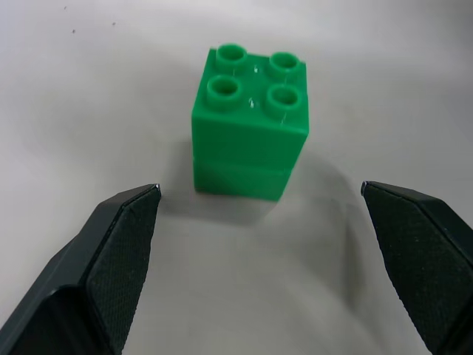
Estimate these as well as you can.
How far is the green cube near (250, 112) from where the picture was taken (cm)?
7.7 cm
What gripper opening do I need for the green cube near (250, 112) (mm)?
31 mm
